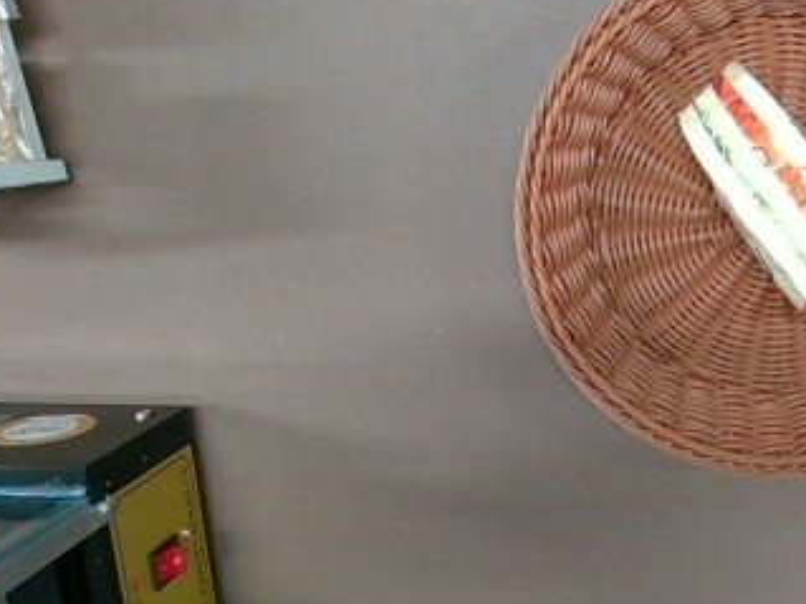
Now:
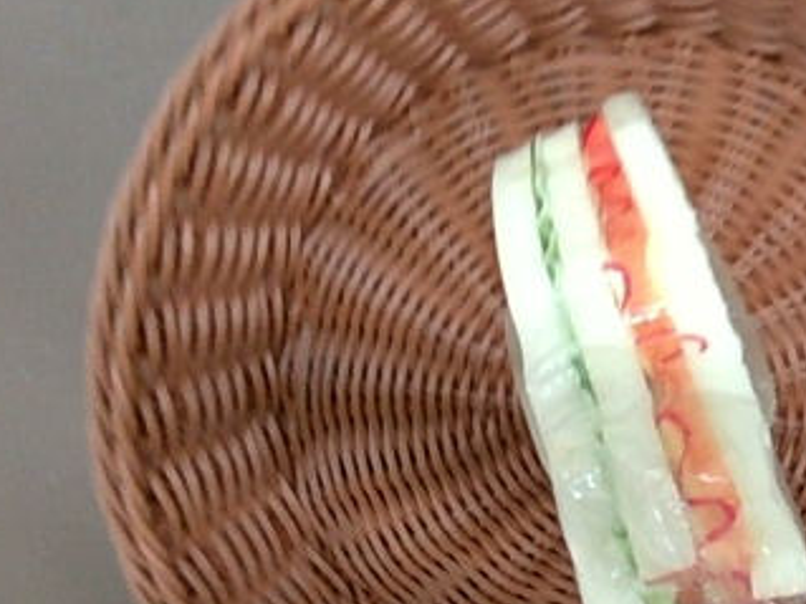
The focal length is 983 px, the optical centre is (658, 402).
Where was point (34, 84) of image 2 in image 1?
[430, 155]
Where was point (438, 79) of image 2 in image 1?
[632, 84]
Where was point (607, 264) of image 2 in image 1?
[753, 148]
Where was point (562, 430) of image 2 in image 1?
[759, 225]
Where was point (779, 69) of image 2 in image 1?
[801, 20]
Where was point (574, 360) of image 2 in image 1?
[754, 194]
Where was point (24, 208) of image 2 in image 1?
[442, 219]
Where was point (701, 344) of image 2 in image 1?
out of view
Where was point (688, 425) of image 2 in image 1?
out of view
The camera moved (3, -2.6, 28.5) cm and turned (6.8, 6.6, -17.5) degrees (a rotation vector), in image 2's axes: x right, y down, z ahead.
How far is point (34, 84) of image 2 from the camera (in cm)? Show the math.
Same point in image 1: (430, 155)
Lens distortion: small
Without the rotation = (430, 155) rotated by (-6.8, -6.6, 17.5) degrees = (385, 195)
Shift in x = 385 - 34 = 351 px
Pixels from centre = 385 - 658 = -273 px
Depth = (focal length · move right - pixels from centre · move ahead) / shift = (983 · 3 - (-273) · 28.5) / 351 = (2949 - (-7780.5)) / 351 = 10729.5 / 351 = 30.6 cm
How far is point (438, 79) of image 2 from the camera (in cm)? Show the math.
Same point in image 1: (632, 84)
Lens distortion: small
Without the rotation = (632, 84) rotated by (-6.8, -6.6, 17.5) degrees = (599, 196)
Shift in x = 599 - 438 = 161 px
Pixels from centre = 599 - 658 = -59 px
Depth = (focal length · move right - pixels from centre · move ahead) / shift = (983 · 3 - (-59) · 28.5) / 161 = (2949 - (-1681.5)) / 161 = 4630.5 / 161 = 28.8 cm
